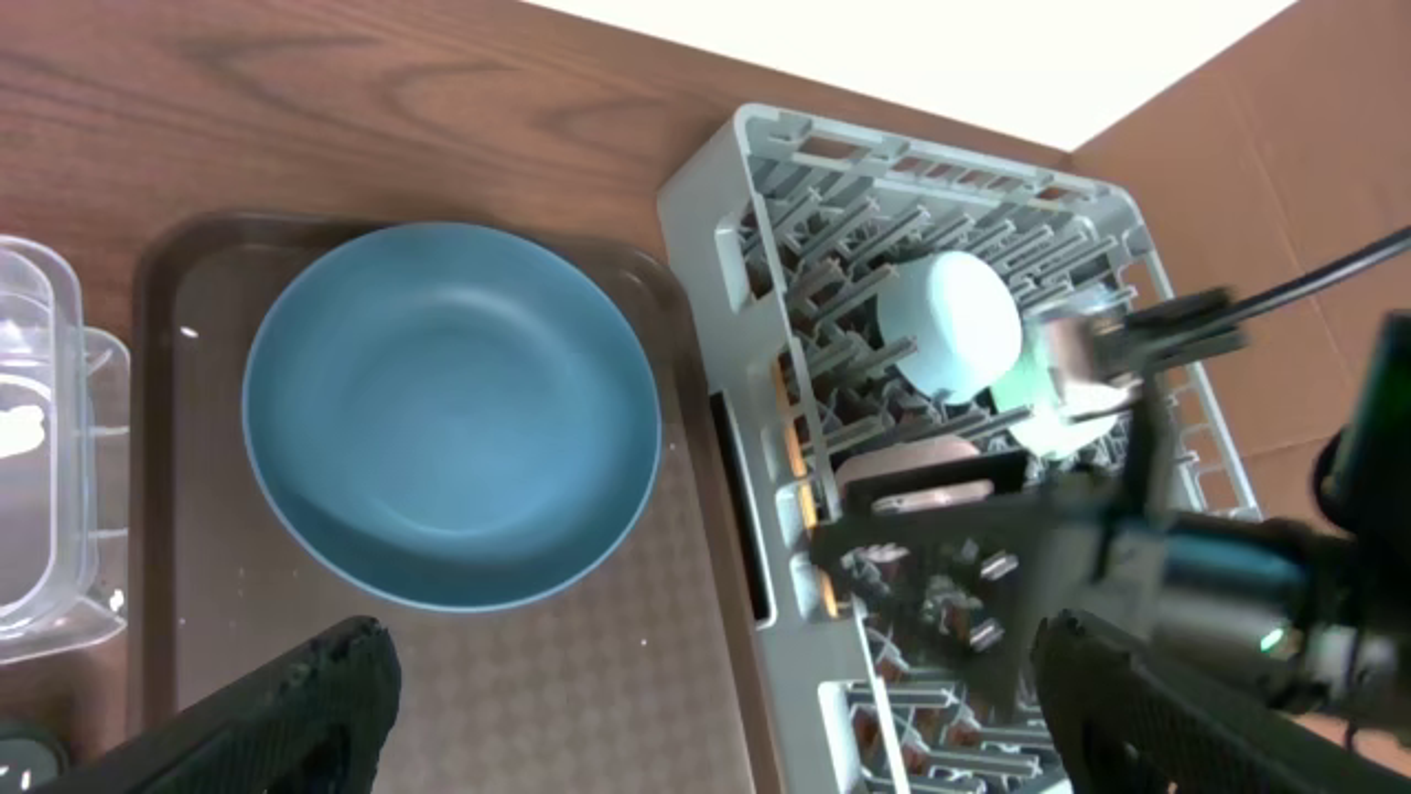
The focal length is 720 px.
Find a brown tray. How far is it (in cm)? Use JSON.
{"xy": [589, 691], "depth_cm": 38.9}
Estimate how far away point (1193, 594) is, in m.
0.212
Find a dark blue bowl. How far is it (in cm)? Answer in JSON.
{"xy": [448, 406], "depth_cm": 39.6}
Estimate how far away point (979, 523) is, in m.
0.211
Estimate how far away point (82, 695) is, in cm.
28.8
